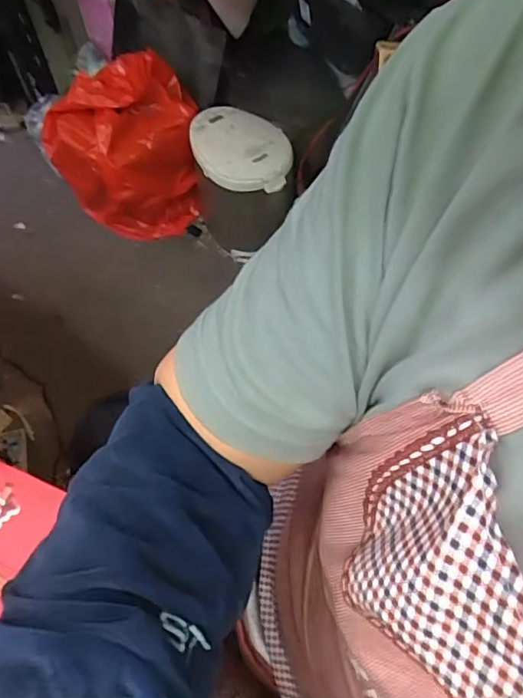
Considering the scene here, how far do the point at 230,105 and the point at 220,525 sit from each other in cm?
130.6

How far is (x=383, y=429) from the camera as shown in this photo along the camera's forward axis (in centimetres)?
24.3

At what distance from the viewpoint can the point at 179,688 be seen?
20.7 centimetres

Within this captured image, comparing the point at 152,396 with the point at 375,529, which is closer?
the point at 375,529

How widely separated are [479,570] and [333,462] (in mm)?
116

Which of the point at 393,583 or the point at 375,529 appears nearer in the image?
the point at 393,583

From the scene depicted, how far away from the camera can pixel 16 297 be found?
152.9cm

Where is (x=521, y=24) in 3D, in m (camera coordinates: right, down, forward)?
(0.083, -0.104, 0.178)

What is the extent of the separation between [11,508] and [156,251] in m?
1.179

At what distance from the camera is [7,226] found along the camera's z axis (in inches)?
61.66

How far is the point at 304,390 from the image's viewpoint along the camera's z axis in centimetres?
25.7

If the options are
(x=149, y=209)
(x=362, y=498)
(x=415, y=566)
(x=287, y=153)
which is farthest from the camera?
(x=149, y=209)

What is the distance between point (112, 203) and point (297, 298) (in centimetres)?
132.5

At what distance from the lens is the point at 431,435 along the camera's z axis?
22.3 centimetres

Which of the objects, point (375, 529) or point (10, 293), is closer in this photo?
point (375, 529)

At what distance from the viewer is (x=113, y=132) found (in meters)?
1.340

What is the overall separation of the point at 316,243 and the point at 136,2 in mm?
1712

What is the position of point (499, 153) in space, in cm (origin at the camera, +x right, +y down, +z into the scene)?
(7.6, -6.2, 17.8)

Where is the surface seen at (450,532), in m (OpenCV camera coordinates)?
(0.066, 0.064, 0.204)

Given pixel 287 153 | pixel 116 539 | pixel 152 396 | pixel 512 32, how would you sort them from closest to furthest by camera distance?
pixel 512 32 → pixel 116 539 → pixel 152 396 → pixel 287 153

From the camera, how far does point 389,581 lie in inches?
9.04

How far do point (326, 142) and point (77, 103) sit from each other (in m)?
0.643

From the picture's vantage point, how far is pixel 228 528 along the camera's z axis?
0.279m
